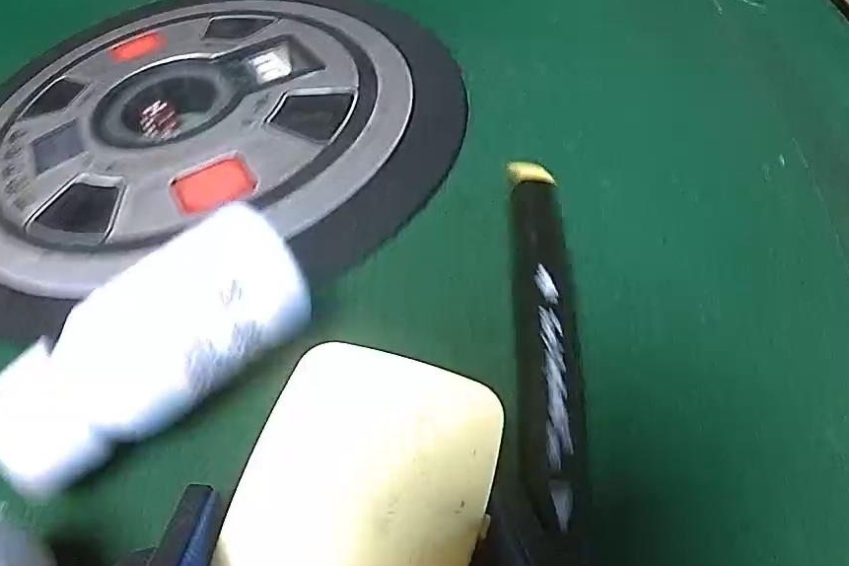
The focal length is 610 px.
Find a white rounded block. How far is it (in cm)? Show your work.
Location: (354, 519)
Endpoints: (244, 470), (472, 549)
Apparent size = sqrt((472 - 244)**2 + (549 - 470)**2) = 241 px
True size ~ 4.5 cm
Distance from the camera = focal length * true size / apparent size = 610 * 4.5 / 241 = 11.4 cm
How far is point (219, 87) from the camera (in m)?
0.230
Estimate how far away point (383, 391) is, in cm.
12.0
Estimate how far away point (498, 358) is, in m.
0.153
